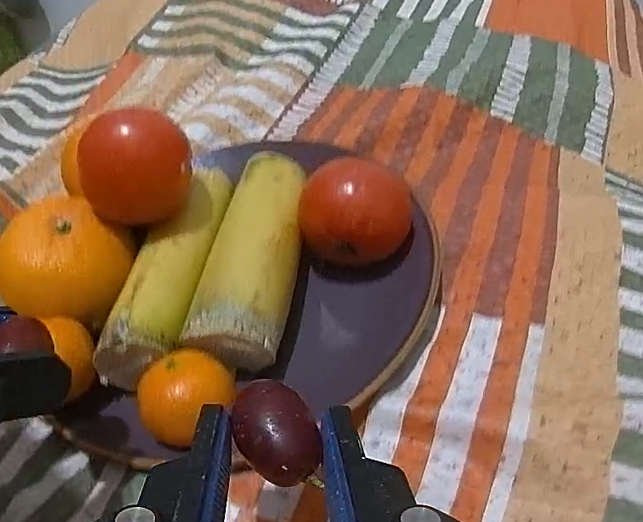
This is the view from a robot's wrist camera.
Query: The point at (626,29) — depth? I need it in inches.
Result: 16.2 inches
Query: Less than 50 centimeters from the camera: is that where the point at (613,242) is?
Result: Yes
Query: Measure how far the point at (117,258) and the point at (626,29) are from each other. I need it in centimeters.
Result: 50.2 centimeters
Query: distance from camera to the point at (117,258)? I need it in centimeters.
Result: 20.5 centimeters
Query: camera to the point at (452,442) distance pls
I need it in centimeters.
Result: 16.2 centimeters
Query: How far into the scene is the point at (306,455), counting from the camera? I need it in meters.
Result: 0.112 meters
